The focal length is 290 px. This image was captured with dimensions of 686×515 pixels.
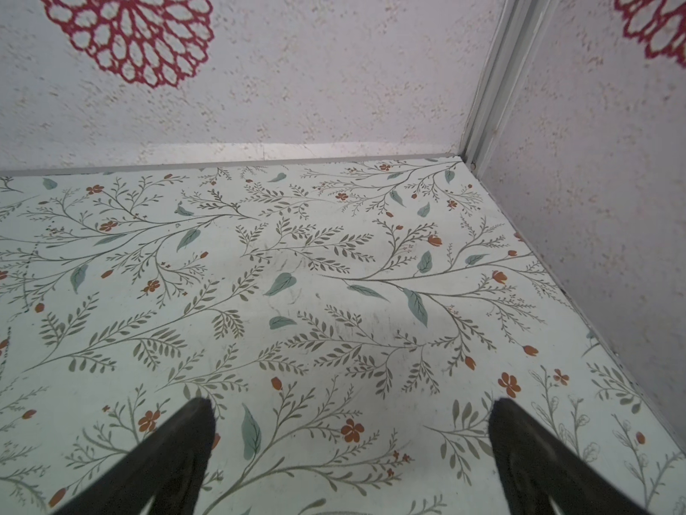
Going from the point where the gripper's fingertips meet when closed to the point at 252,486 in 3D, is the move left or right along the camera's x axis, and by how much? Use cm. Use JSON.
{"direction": "left", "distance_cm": 5.8}

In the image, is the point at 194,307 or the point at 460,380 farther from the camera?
the point at 194,307

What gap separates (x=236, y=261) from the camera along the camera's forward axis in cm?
29.6

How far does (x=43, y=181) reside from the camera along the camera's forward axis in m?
0.36

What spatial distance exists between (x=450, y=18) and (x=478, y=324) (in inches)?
14.25

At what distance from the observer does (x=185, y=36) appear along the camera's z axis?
34.2 cm

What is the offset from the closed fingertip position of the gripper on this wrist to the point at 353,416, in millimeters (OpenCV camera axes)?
(5, 58, 112)

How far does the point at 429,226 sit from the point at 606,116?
0.20 meters

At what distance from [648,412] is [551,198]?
0.762 feet

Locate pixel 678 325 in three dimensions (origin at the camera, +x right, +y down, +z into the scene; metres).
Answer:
(0.291, 0.056, 0.239)

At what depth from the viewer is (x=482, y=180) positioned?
483 millimetres

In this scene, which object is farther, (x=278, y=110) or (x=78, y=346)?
(x=278, y=110)

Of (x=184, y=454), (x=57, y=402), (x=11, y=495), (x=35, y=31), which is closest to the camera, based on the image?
(x=184, y=454)

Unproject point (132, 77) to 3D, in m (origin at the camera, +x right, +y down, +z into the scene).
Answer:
(-0.263, -0.211, 0.364)

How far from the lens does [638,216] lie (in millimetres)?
263

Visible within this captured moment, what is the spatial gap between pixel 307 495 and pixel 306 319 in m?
0.12

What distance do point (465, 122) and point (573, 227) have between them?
9.09 inches

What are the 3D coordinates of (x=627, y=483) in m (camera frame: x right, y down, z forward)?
(0.188, 0.139, 0.186)

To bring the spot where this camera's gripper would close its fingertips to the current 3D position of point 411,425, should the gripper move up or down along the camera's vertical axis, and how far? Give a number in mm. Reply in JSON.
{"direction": "down", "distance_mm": 64}

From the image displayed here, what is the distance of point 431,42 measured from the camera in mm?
376

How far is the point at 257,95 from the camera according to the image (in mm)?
396

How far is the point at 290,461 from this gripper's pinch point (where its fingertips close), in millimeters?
127

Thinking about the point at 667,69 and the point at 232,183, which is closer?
the point at 667,69

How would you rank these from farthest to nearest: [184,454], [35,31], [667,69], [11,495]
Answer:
1. [35,31]
2. [667,69]
3. [11,495]
4. [184,454]

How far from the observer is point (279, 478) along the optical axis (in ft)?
0.61

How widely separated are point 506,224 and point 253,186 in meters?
0.32

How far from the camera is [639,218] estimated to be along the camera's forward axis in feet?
0.86
